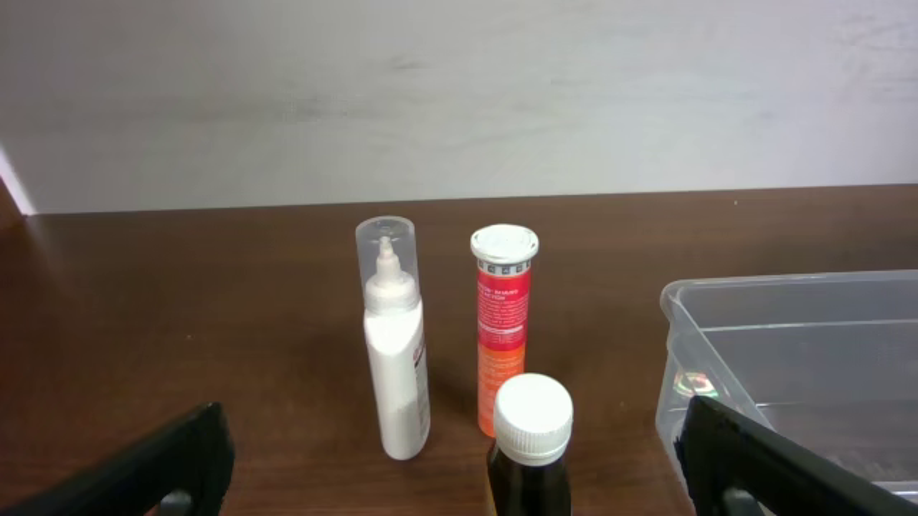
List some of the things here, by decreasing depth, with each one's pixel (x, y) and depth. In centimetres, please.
- clear plastic container: [828, 363]; 29.2 cm
- white bottle with clear cap: [393, 323]; 24.2 cm
- red tube with white cap: [504, 252]; 23.1 cm
- dark bottle with white cap: [532, 413]; 17.3 cm

